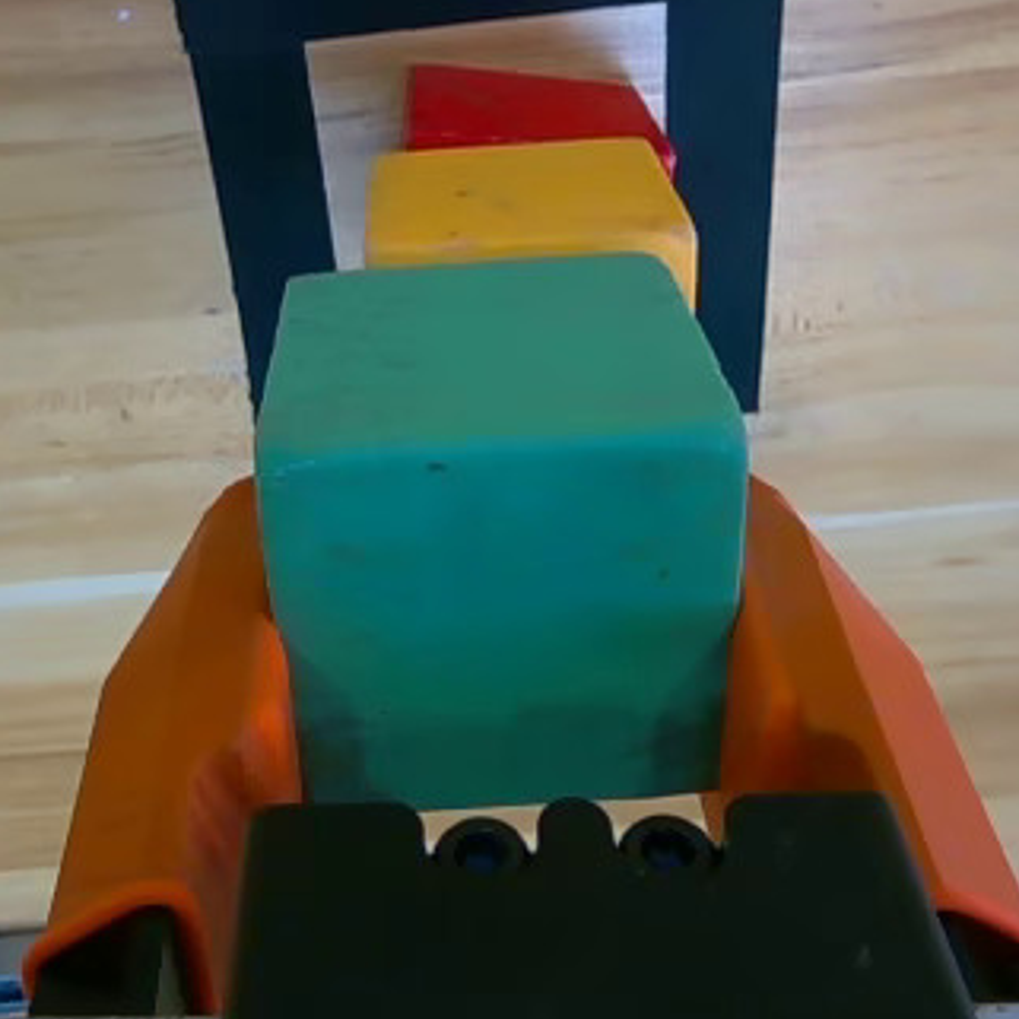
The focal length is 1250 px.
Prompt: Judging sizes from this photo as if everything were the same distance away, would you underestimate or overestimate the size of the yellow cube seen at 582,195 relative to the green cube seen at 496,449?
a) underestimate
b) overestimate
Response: a) underestimate

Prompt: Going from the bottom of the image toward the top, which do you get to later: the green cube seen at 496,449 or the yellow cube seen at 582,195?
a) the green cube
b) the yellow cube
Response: b) the yellow cube

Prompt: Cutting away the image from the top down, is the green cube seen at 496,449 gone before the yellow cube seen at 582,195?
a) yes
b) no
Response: b) no

